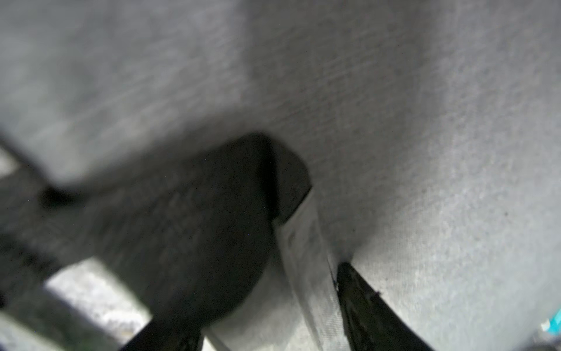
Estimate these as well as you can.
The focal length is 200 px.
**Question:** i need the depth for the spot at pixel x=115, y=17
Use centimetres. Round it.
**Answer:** roughly 5 centimetres

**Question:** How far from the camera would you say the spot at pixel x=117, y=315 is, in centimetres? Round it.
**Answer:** roughly 9 centimetres

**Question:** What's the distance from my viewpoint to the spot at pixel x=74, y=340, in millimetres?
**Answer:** roughly 90 millimetres

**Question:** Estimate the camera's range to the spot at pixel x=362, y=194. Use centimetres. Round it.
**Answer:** roughly 8 centimetres

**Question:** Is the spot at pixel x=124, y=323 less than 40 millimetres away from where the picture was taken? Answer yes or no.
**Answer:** no

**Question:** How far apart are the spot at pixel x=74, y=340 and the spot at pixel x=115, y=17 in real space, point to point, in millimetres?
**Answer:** roughly 128 millimetres

